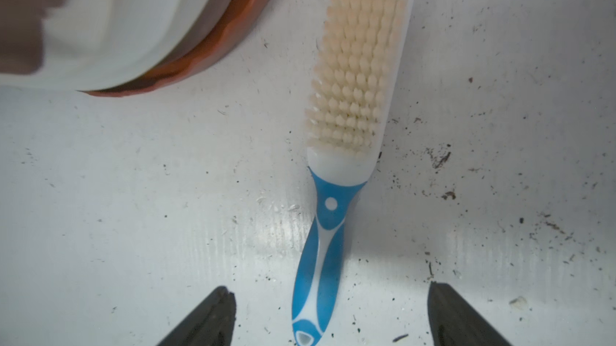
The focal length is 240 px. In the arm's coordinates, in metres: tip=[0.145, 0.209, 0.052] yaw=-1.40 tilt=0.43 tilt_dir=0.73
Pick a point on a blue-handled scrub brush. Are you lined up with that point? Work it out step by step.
Blue-handled scrub brush: at (360, 50)
Spot straight below the gripper: (337, 261)
Gap right in the picture ≈ 0.009 m
Gap up in the picture ≈ 0.091 m
Picture right, in the arm's axes = (cos(yaw), sin(yaw)) = (cos(-1.40), sin(-1.40)) = (0.170, -0.985)
Picture up, in the arm's axes = (-sin(yaw), cos(yaw)) = (0.985, 0.170)
Move = gap right × picture right + gap up × picture up = 0.009 × (0.170, -0.985) + 0.091 × (0.985, 0.170) = (0.091, 0.007) m
Target = tip + move = (0.145, 0.209) + (0.091, 0.007) = (0.236, 0.216) m
Distance to move = √(0.091² + 0.007²) = 0.091 m
Lined up (within 0.02 m)? 0.091 ≥ 0.02, so no
